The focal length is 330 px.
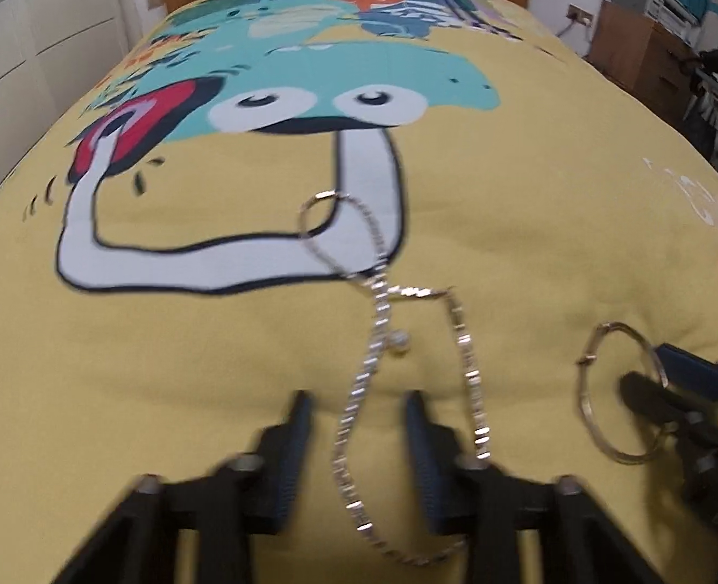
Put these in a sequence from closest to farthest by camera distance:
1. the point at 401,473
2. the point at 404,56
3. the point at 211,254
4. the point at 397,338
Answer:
the point at 401,473 → the point at 397,338 → the point at 211,254 → the point at 404,56

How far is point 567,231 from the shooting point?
0.489 feet

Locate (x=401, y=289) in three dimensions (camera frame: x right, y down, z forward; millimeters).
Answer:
(17, -1, 129)

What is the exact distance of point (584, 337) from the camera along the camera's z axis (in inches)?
4.60

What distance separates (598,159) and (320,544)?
31.1 cm

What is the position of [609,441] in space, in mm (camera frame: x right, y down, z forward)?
(98, 56, 92)

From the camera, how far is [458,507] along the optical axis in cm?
6.3

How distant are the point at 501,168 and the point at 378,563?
0.662 feet

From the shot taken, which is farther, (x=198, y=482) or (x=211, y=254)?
(x=211, y=254)

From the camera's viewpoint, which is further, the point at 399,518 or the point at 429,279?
the point at 429,279

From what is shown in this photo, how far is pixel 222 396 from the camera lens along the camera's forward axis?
0.345ft

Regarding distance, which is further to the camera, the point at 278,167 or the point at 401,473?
the point at 278,167

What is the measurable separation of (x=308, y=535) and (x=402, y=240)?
12.0 cm

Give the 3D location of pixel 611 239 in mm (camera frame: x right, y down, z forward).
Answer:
(145, -33, 148)

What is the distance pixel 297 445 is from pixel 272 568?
1.71 inches

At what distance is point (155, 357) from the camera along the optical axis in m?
0.11

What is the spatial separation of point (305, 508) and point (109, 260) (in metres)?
0.16

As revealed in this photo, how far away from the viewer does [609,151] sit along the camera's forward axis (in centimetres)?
22.1

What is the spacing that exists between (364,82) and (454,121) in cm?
10.0

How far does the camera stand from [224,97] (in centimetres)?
24.1

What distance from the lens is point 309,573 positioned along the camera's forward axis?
0.07m

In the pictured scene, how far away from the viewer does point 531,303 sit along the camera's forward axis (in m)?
0.13

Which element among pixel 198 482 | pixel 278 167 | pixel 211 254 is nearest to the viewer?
pixel 198 482
